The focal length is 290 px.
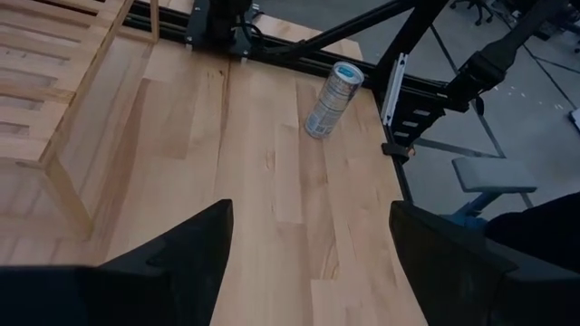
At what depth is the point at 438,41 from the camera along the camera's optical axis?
3.202 meters

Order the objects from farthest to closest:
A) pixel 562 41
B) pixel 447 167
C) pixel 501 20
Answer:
pixel 562 41
pixel 501 20
pixel 447 167

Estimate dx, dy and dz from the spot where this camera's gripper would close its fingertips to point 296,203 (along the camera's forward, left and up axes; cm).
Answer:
(34.6, 0.3, -3.9)

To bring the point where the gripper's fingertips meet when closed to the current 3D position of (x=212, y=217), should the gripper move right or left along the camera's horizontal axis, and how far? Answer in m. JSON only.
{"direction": "left", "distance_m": 0.033}

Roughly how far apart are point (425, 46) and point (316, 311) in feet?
10.860

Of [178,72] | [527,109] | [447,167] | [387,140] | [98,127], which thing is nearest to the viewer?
[98,127]

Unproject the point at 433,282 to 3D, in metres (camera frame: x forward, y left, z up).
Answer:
(0.082, -0.040, -0.033)

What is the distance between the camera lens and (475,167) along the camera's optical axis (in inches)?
24.46

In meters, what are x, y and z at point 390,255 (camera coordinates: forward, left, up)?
(0.458, -0.154, -0.141)

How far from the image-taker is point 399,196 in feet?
1.757

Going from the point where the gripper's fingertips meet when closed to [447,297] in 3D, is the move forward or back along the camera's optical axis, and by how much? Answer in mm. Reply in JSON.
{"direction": "back", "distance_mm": 33}

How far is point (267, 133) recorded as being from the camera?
51.5 cm

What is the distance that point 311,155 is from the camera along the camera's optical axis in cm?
51.9

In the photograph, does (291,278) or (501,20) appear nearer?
(291,278)

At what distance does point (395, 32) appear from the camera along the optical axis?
287.1 centimetres

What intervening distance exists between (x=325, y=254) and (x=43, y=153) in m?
0.342

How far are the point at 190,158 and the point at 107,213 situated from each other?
130 mm

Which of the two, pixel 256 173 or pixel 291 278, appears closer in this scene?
pixel 291 278

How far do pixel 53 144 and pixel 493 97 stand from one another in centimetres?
350.9

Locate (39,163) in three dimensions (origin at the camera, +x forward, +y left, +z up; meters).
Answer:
(0.208, 0.181, 0.002)

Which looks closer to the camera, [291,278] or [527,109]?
[291,278]

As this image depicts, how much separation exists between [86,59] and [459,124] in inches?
104.69

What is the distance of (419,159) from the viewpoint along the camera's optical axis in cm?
197.9

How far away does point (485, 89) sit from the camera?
0.711m

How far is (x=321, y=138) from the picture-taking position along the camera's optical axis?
0.544m

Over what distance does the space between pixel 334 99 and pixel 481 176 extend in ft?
1.256

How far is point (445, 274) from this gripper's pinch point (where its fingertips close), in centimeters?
4.6
